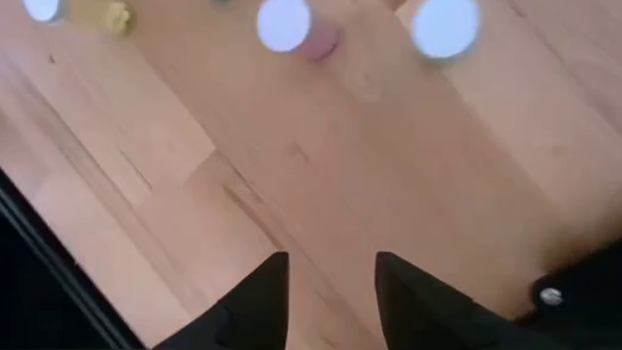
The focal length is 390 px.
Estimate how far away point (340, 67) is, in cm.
22.4
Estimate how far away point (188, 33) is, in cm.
24.9
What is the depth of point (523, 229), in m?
0.213
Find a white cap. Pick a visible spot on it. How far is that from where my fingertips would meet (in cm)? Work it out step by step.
Where the fingertips would meet: at (341, 267), depth ≈ 10.9 cm
White cap: at (445, 26), depth ≈ 14.9 cm
Ahead = object depth − fingertip depth = 14.9 − 10.9 = 4.0 cm
Right of the fingertips ≈ 4.4 cm
Down from the fingertips ≈ -8.7 cm
Total distance = √(ahead² + right² + down²) = √(4.0² + 4.4² + (-8.7)²) = 10.5 cm
